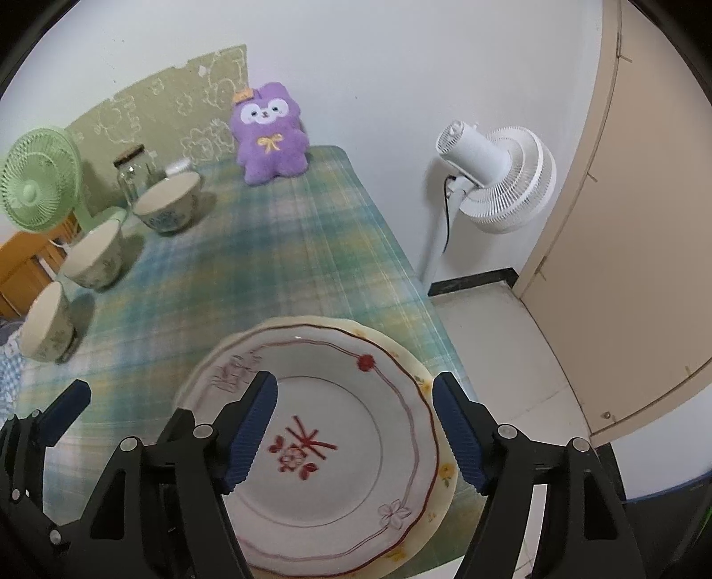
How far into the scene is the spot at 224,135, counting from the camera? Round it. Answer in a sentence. Relative to the camera, the spot at 224,135 sits at a depth of 0.47 m.
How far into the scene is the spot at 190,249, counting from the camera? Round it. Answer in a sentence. Relative to the camera, the spot at 190,249 sits at a depth of 0.34 m.
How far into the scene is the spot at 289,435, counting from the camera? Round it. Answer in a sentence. Relative to the camera, the spot at 289,435 sits at a depth of 0.18 m.
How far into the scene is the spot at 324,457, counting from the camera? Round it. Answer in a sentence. Relative to the camera, the spot at 324,457 sits at a depth of 0.17 m.
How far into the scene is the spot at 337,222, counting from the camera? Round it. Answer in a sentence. Relative to the camera, the spot at 337,222 sits at a depth of 0.37 m.
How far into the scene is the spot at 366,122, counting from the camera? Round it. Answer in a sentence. Relative to the camera, the spot at 366,122 sits at a depth of 0.54 m.
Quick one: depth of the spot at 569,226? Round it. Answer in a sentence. The spot at 569,226 has a depth from the camera of 0.79 m.
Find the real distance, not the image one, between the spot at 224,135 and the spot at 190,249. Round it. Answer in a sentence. From the spot at 224,135 to the spot at 190,249 it is 0.33 m.
